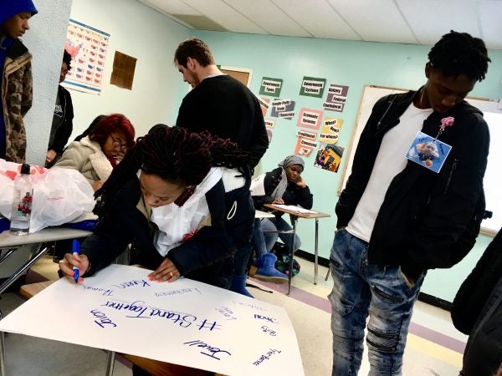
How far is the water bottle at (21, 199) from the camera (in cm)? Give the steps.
Edges: (26, 163), (18, 235)
True size ≈ 25.7 cm
Size in the image = √((26 − 18)² + (235 − 163)²) = 72 px
Focal length ≈ 360 px
Distance = focal length × true size ÷ size in the image = 360 × 25.7 ÷ 72 = 128.5 cm
